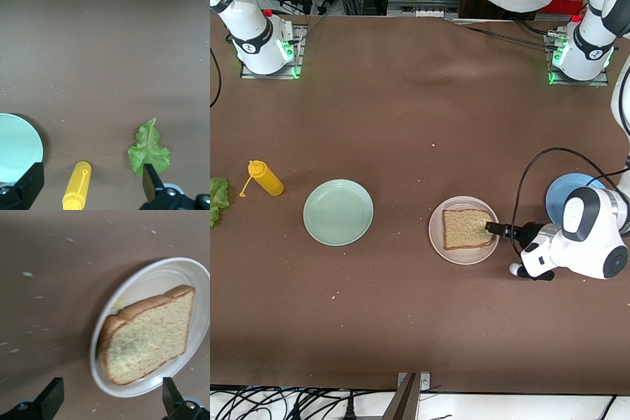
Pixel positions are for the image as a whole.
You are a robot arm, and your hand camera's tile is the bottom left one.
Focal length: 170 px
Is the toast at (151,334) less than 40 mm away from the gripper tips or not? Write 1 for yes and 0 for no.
0

